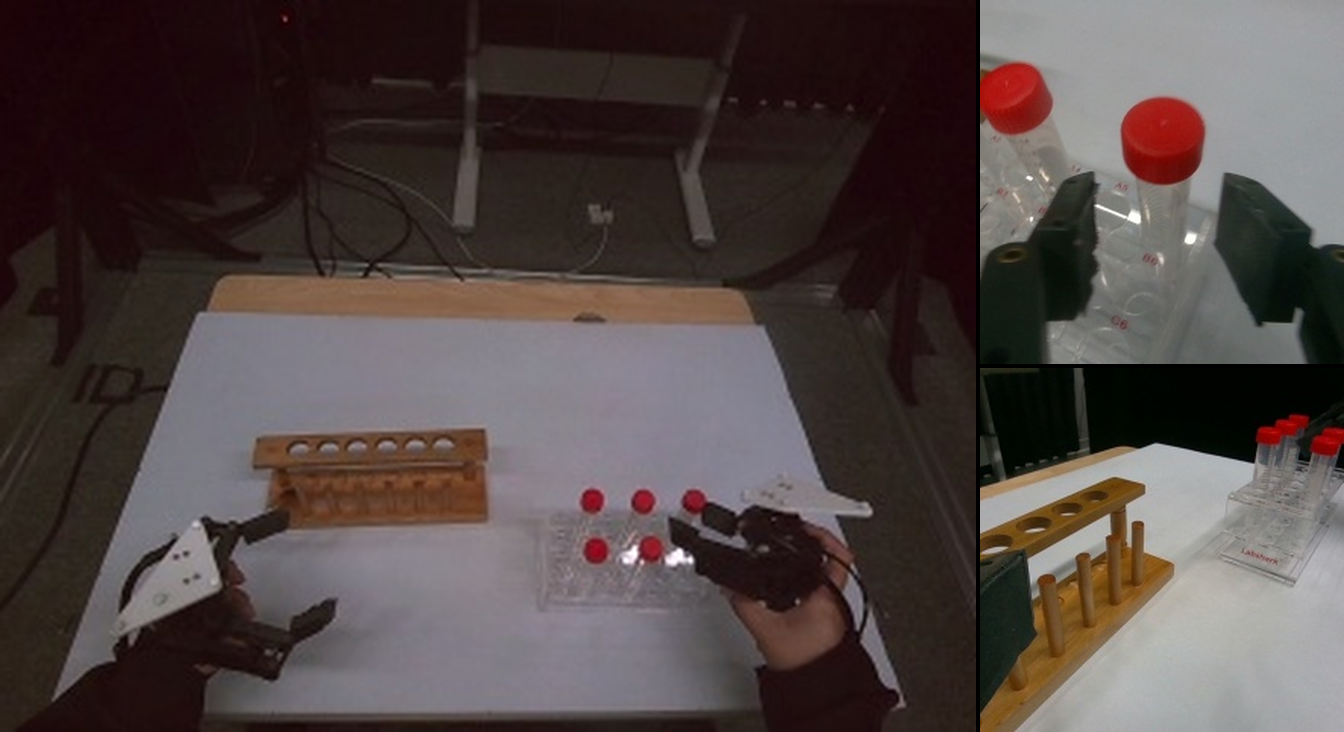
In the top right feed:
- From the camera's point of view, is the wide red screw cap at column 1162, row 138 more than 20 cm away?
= no
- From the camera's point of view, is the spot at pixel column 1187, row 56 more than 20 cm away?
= yes
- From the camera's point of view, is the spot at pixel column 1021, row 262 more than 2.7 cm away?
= yes
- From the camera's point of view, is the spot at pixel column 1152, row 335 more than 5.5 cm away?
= yes
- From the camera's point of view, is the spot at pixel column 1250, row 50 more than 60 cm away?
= no
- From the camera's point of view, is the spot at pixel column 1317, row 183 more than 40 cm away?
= no
